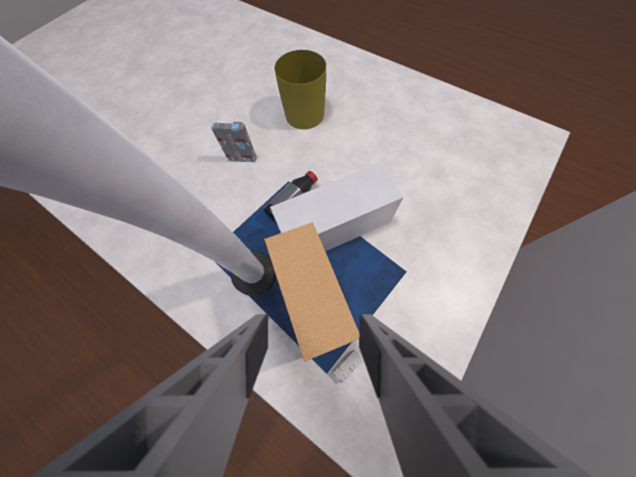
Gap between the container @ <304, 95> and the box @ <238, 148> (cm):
12.6
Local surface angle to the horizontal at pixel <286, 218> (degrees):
0
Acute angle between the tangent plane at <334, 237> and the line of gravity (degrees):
0
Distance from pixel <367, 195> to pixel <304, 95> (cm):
29.3
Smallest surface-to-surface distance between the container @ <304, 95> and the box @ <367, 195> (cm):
23.6
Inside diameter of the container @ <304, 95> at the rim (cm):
11.5
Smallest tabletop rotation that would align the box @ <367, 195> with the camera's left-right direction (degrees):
24
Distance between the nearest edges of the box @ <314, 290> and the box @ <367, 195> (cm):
2.3
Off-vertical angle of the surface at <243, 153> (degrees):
0
